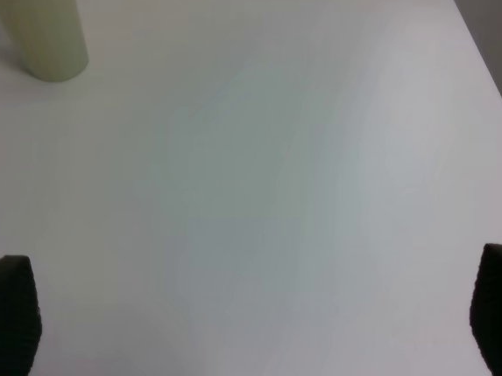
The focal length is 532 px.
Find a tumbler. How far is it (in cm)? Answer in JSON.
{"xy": [34, 19], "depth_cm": 35.8}
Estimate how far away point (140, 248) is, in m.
0.342
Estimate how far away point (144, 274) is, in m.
0.332
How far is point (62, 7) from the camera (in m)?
0.367
